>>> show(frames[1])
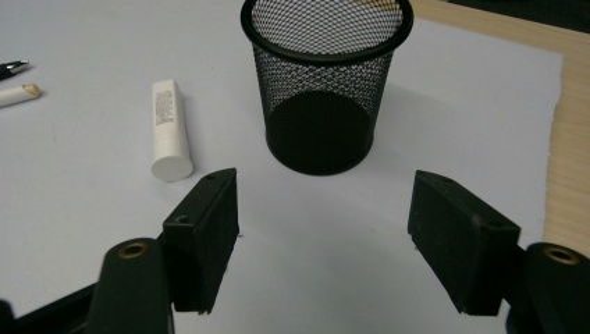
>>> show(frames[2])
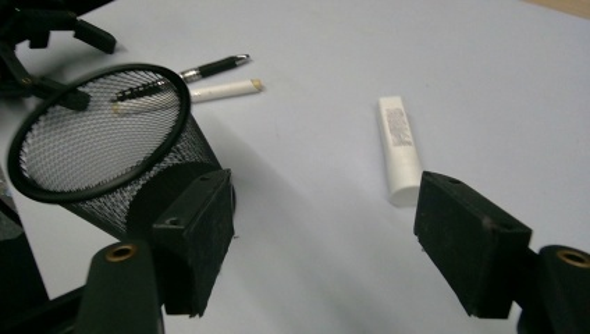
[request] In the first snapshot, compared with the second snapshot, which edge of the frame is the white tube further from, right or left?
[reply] Right
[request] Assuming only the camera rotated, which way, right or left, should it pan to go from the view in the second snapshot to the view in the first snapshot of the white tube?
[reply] Right
